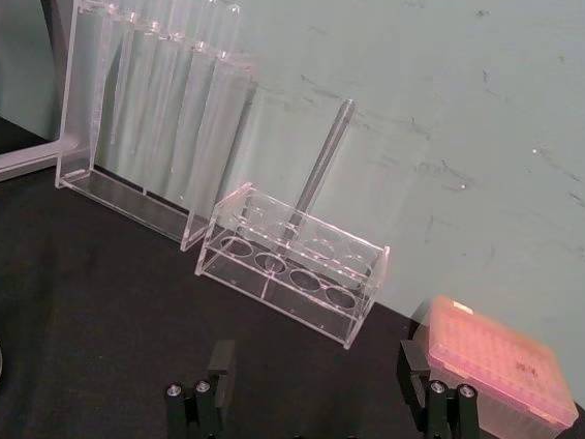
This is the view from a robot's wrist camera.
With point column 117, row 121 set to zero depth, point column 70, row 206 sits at -6 cm.
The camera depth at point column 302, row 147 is 41 cm.
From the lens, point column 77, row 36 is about 36 cm away.
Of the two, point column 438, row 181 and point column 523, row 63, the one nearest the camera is point column 523, row 63.
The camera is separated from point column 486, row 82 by 33 cm.
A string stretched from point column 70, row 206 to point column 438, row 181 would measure 35 cm.
